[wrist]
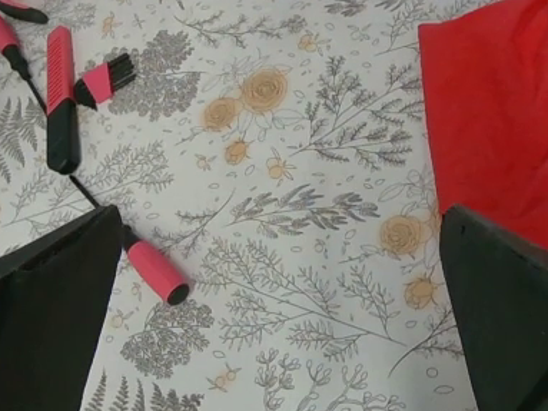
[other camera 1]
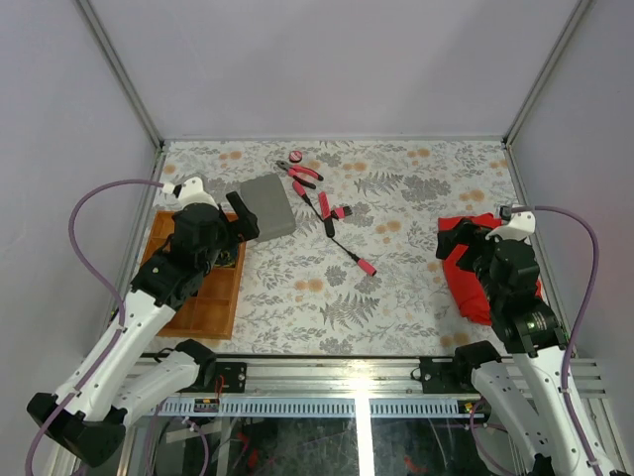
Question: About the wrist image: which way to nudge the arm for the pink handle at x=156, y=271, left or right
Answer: With respect to the fingers, the pink handle at x=156, y=271 is located on the left.

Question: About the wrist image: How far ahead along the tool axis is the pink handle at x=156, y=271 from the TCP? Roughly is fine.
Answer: Measured along the approach axis, the fingertips are short of the pink handle at x=156, y=271 by 4in.

